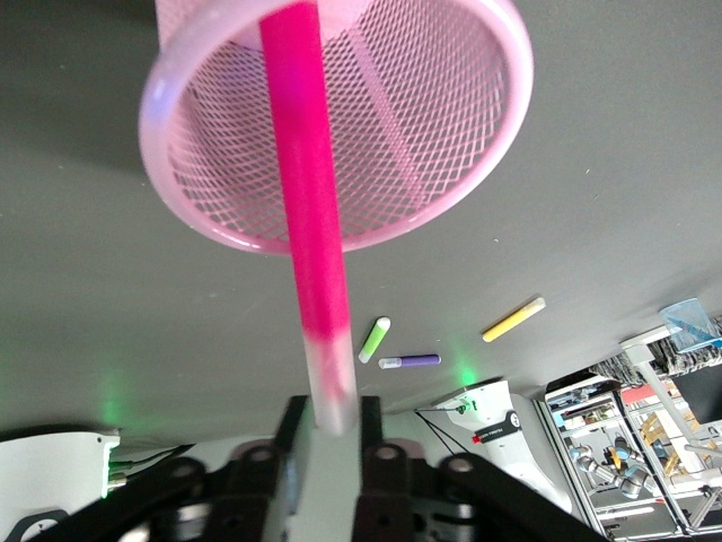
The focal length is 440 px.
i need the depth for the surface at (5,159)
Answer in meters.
0.188 m.
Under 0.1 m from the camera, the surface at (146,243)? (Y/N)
N.
